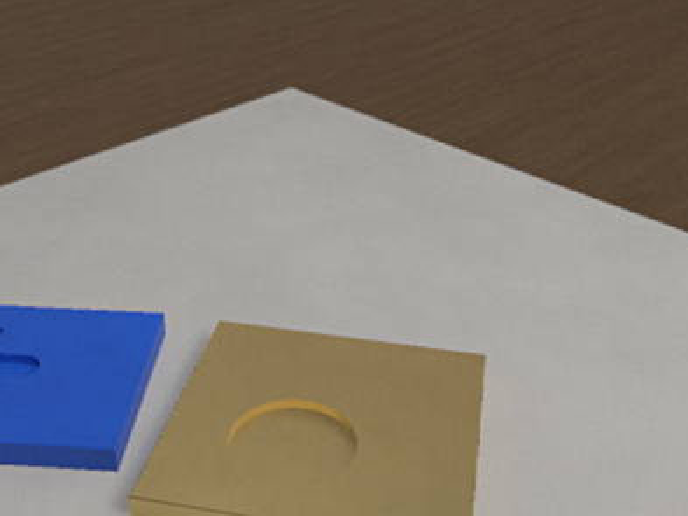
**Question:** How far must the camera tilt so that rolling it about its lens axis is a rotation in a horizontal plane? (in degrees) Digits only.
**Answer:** 60

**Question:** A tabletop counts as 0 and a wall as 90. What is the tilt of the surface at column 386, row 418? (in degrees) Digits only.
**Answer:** 0

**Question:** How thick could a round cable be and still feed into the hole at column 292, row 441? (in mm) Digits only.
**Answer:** 46

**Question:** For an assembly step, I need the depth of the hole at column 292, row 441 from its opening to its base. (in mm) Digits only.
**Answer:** 4

